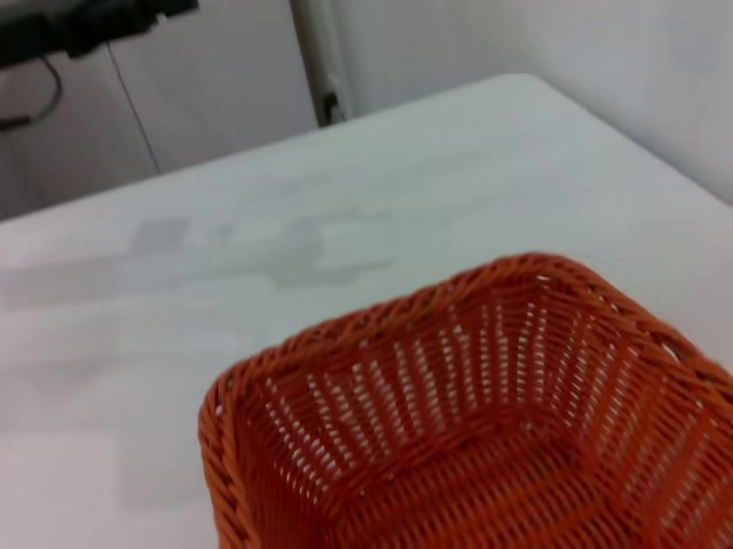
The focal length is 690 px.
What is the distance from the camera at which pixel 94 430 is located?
431 millimetres

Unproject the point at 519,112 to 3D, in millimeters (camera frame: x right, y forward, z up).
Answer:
(137, 659, 155)

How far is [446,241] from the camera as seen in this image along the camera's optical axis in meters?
0.519

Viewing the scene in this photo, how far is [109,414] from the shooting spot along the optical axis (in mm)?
440

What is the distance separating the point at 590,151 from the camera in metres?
0.583

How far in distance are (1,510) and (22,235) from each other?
1.063ft

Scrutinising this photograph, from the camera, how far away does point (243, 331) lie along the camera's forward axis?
48.3 cm

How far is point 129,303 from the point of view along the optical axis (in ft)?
1.749

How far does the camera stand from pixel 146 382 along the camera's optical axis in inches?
18.04

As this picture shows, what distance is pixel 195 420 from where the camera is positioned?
16.66 inches

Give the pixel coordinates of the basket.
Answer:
[458, 390]

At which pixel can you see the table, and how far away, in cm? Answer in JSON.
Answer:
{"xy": [345, 206], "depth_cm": 58.4}

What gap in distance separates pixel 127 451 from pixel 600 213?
1.182 feet

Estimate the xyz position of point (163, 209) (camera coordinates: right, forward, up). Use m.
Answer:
(-0.194, 0.639, 0.061)

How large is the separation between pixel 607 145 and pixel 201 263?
13.81 inches

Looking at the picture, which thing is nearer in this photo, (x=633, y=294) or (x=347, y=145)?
(x=633, y=294)

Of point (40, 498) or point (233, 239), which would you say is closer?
point (40, 498)

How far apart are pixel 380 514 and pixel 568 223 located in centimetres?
26.7
